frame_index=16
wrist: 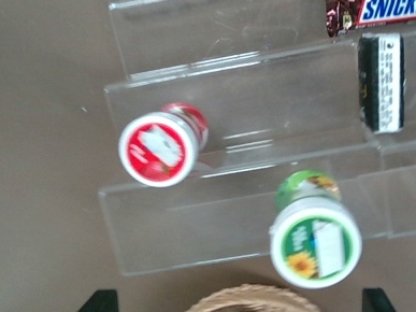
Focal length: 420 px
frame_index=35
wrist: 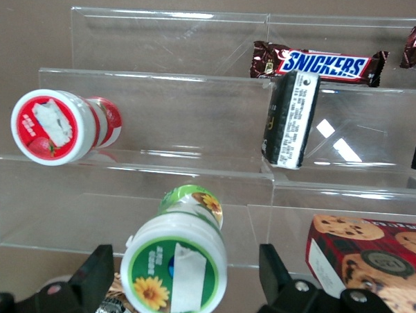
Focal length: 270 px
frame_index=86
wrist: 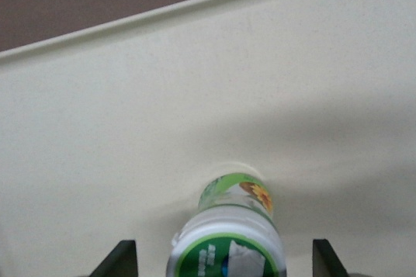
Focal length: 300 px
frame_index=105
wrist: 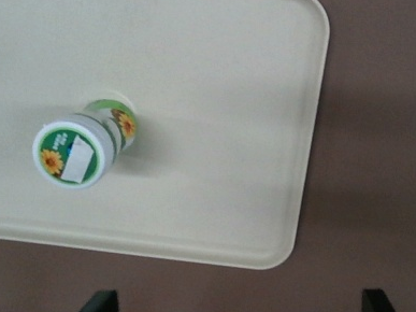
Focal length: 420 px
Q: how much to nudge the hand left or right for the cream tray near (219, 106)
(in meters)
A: 0.035 metres left.
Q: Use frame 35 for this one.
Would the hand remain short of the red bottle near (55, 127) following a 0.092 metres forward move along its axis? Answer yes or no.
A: No.
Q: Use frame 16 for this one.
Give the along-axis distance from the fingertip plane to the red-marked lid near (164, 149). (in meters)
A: 0.154 metres.
